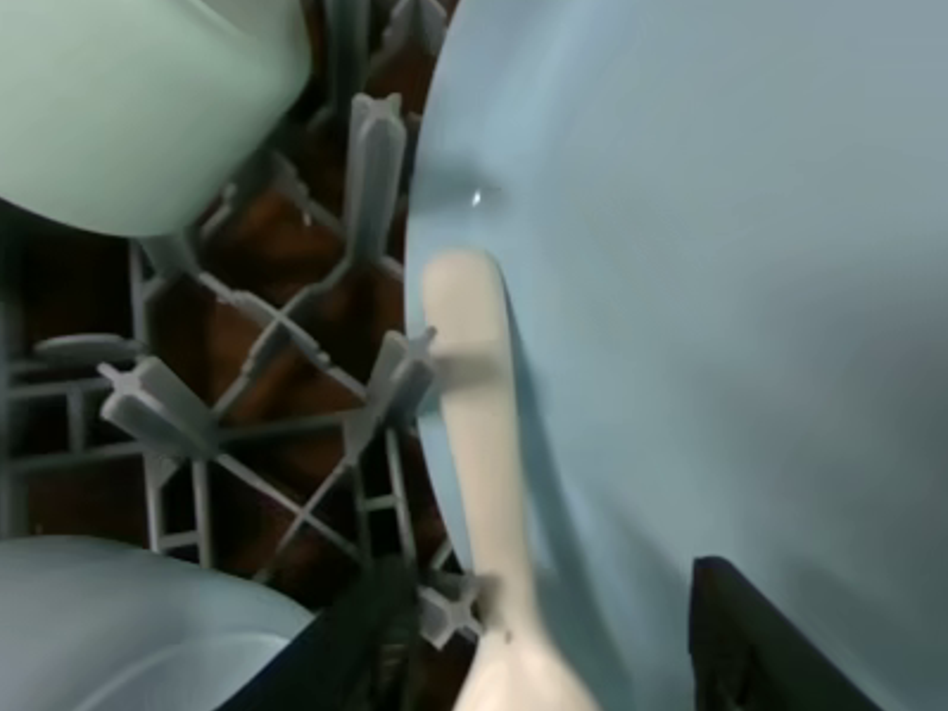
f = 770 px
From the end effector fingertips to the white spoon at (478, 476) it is 3 inches.
